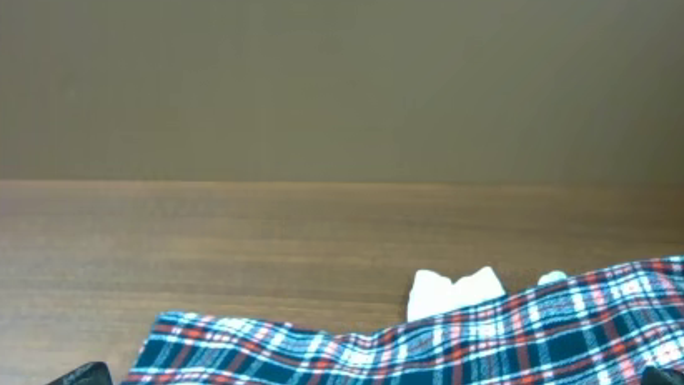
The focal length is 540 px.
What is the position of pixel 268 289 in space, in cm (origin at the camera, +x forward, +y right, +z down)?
(45.6, -5.9, 8.0)

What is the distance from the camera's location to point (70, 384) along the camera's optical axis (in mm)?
85

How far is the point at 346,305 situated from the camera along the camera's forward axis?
16.68 inches

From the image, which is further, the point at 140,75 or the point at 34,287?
the point at 140,75

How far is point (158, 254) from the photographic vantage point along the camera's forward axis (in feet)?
1.725

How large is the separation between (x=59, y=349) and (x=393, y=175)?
371 millimetres

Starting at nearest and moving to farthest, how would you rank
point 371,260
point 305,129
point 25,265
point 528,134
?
point 371,260 → point 25,265 → point 528,134 → point 305,129

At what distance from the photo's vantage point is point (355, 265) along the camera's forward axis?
476 mm

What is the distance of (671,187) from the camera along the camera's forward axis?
22.08 inches

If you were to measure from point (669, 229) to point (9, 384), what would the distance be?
552mm

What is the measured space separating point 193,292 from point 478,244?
25.3cm

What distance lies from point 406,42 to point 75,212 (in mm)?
412

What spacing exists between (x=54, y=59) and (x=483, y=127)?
49.5cm

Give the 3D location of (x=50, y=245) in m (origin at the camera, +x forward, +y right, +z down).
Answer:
(0.559, -0.286, 0.053)

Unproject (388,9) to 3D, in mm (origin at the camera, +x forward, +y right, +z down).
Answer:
(548, 49, -186)

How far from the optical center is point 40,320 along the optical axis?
0.446m

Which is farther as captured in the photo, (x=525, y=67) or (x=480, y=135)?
(x=480, y=135)

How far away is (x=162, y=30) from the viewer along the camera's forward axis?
605 millimetres

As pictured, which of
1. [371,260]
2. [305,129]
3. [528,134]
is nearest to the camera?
[371,260]

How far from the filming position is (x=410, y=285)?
0.442 m

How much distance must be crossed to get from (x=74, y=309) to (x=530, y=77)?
0.476 m

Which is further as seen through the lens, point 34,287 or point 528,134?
point 528,134

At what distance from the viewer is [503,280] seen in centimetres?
43.4
